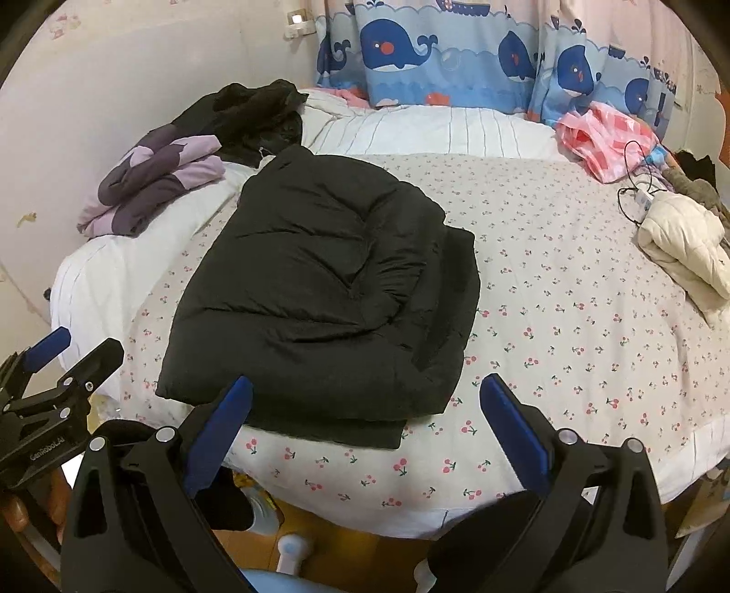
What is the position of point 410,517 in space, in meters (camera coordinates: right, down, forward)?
(0.047, 0.217, 0.212)

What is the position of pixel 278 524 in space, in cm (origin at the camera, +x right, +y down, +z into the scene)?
(-20.2, 53.8, 48.2)

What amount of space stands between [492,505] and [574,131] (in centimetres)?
92.8

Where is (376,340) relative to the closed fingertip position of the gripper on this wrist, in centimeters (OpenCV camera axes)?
(0.8, -0.5, 7.4)

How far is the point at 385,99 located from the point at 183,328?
3.463 ft

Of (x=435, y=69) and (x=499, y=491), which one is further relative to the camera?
(x=435, y=69)

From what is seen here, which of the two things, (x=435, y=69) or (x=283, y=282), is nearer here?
(x=283, y=282)

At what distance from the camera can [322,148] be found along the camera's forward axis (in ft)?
2.538

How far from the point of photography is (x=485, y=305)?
340 mm

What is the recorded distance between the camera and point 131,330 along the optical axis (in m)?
0.339

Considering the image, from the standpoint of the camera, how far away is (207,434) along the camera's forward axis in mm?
75

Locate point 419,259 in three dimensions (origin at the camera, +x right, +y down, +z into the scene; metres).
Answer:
(0.051, -0.034, 0.252)

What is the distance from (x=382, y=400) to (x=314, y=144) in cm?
83.7

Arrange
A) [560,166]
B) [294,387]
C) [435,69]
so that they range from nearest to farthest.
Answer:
[294,387], [560,166], [435,69]

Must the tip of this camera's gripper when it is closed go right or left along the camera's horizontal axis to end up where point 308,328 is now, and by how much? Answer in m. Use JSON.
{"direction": "left", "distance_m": 0.039}

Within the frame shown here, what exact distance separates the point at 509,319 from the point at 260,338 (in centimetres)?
28.9

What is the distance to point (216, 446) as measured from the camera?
79 millimetres

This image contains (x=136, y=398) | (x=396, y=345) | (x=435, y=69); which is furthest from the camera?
(x=435, y=69)

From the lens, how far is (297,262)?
0.230 m

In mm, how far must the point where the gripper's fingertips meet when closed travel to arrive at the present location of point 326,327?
71

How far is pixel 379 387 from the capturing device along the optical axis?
0.185 metres

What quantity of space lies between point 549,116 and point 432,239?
917mm

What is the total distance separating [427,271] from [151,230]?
0.526 metres

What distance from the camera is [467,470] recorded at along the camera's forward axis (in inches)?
8.41

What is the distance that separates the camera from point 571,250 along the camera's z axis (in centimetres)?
37.5

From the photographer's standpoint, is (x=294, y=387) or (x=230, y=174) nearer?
(x=294, y=387)

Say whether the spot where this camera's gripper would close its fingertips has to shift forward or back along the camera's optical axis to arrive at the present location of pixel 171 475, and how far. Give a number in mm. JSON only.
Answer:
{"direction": "back", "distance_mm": 80}
